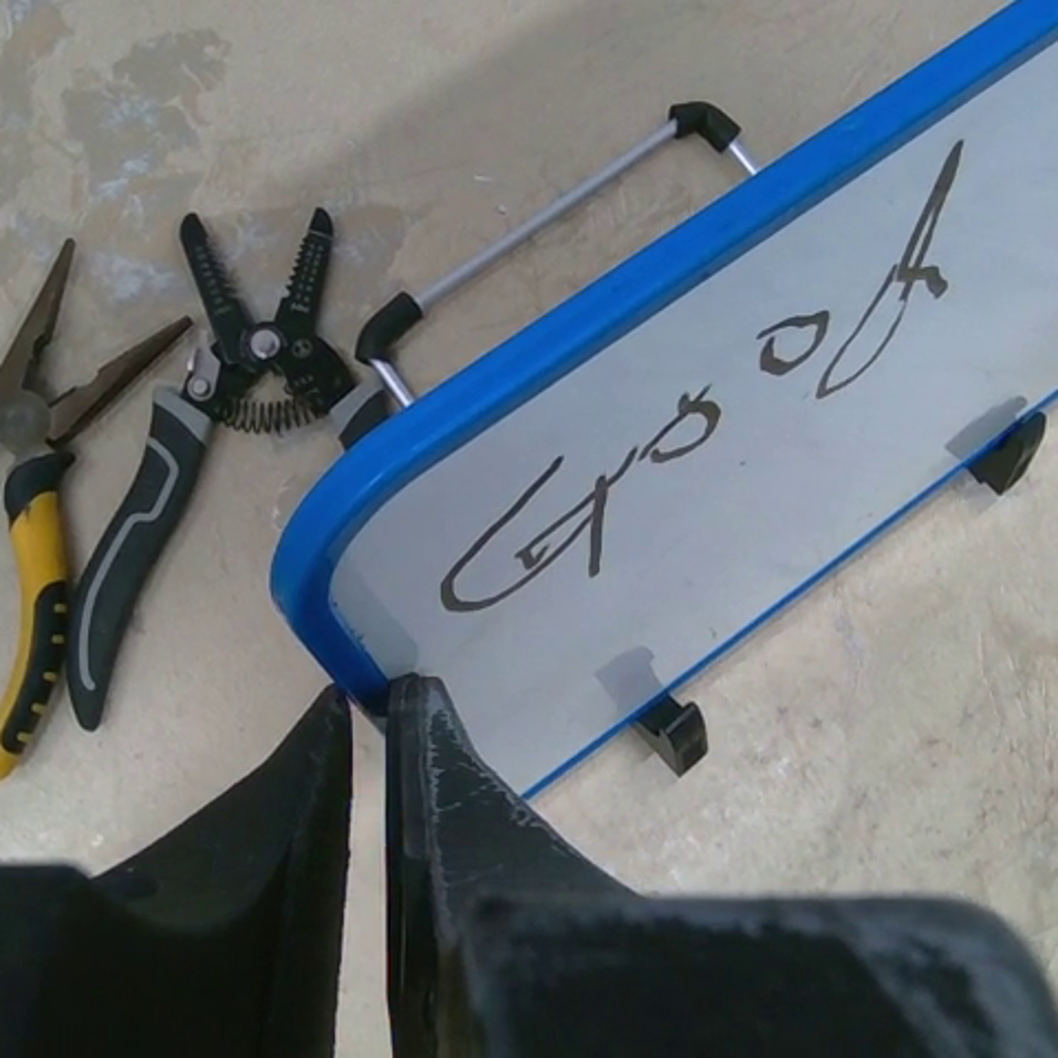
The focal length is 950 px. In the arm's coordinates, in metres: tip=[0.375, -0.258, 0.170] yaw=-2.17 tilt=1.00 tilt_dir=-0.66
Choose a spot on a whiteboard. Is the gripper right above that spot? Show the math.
Whiteboard: pixel (653, 463)
Where the gripper would land: (358, 687)
Offset right in the image ~ 0.038 m
Offset up in the image ~ 0.033 m
Image right, in the arm's axes = (cos(yaw), sin(yaw)) = (cos(-2.17), sin(-2.17)) = (-0.564, -0.826)
Image up, in the arm's axes = (-sin(yaw), cos(yaw)) = (0.826, -0.564)
Move = offset right * image right + offset up * image up = 0.038 * (-0.564, -0.826) + 0.033 * (0.826, -0.564) = (0.006, -0.050) m
Goal = tip + move = (0.375, -0.258) + (0.006, -0.050) = (0.381, -0.308) m
Distance to move = sqrt(0.006**2 + (-0.050)**2) = 0.050 m
Lined up (within 0.02 m)? 0.050 >= 0.02, so no
